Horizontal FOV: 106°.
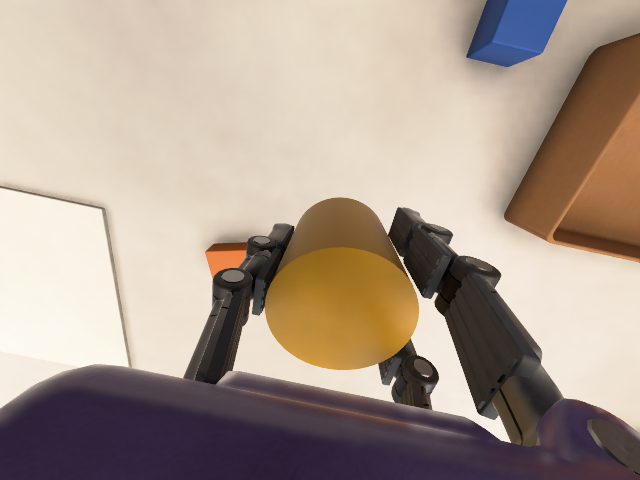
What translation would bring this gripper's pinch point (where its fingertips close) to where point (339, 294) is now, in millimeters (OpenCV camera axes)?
(-2, 9, -46)

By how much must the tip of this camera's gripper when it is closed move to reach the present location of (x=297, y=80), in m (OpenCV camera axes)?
(-0.037, -0.204, 0.142)

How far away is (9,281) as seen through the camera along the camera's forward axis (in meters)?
0.430

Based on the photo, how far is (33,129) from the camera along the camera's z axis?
33.0cm

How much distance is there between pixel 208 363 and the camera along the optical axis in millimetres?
62

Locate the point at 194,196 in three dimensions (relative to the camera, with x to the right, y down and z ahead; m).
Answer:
(-0.184, -0.064, 0.354)

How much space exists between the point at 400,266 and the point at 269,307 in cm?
5.8

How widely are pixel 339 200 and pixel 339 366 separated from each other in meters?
0.096

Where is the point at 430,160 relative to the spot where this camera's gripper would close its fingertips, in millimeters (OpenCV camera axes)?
(134, -117, 167)

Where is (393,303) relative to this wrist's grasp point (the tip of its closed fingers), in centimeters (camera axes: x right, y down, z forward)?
(2.1, 1.3, -4.6)

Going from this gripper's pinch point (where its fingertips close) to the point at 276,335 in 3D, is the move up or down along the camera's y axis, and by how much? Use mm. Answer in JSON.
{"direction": "down", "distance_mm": 30}

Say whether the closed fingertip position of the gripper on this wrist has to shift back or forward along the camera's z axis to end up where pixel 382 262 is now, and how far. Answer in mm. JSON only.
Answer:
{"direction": "back", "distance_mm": 53}

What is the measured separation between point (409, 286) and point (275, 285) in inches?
2.14

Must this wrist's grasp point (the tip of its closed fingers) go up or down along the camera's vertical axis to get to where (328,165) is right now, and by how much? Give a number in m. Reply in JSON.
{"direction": "up", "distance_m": 0.114}

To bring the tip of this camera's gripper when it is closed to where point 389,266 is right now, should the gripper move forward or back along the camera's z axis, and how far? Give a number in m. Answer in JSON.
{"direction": "back", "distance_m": 0.053}

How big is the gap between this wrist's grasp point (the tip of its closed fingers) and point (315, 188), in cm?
21.0

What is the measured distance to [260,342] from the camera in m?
0.461

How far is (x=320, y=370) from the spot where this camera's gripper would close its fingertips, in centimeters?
41.6

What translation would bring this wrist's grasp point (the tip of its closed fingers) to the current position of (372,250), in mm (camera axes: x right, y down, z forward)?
(11, -10, -53)

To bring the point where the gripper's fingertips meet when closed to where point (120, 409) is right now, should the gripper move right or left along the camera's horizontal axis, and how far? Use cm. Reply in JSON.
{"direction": "left", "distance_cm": 3.0}
